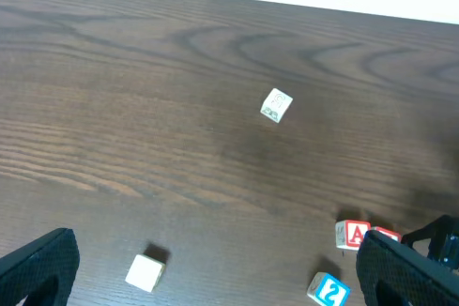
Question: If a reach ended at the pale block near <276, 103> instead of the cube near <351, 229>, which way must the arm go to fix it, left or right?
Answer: right

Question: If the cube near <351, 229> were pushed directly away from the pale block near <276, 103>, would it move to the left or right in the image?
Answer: right

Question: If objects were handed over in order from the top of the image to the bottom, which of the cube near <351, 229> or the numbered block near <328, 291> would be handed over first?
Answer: the cube

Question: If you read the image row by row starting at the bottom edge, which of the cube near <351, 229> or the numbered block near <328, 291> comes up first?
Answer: the numbered block

